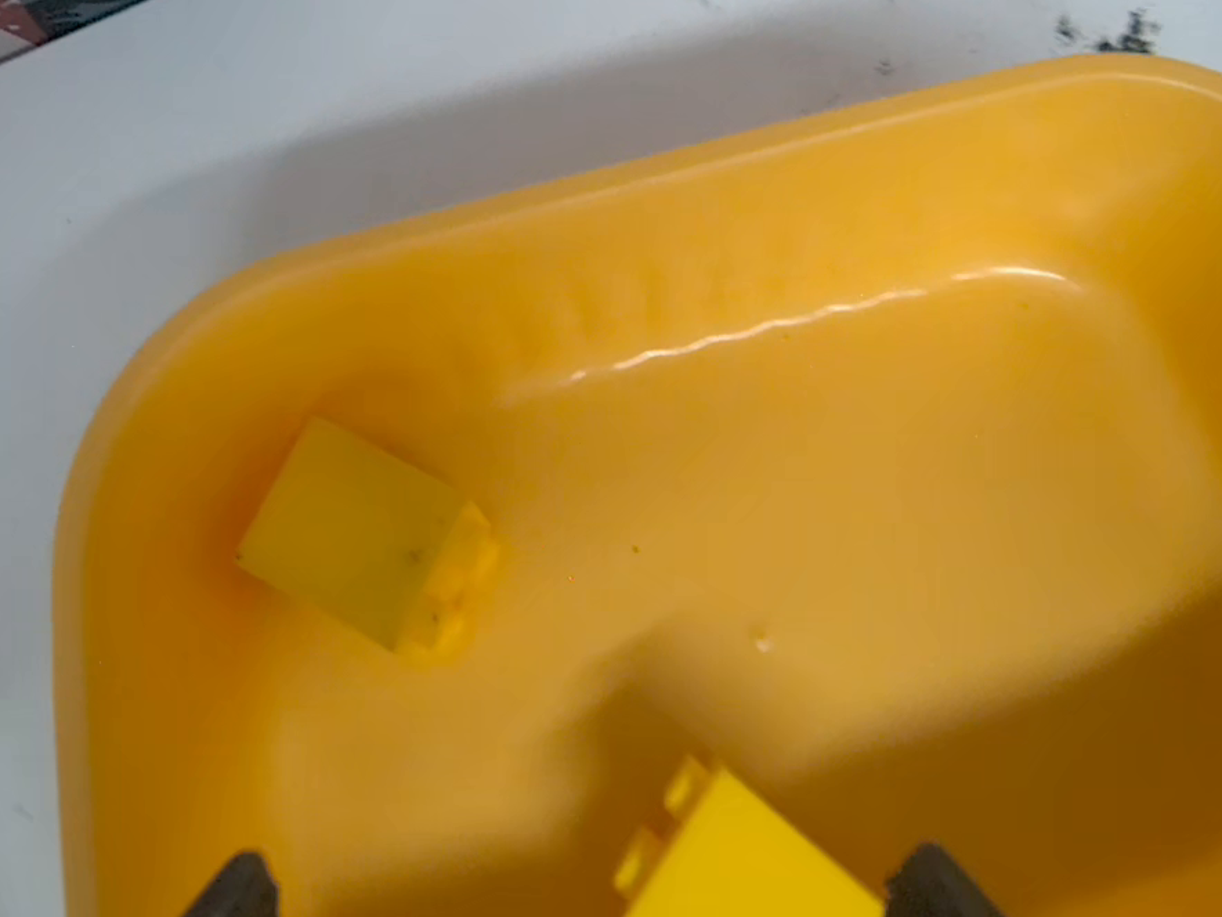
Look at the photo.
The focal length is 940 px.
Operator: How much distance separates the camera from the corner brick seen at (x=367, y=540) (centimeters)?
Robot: approx. 18.7 cm
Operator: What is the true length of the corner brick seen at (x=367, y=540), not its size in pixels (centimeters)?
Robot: approx. 4.4 cm
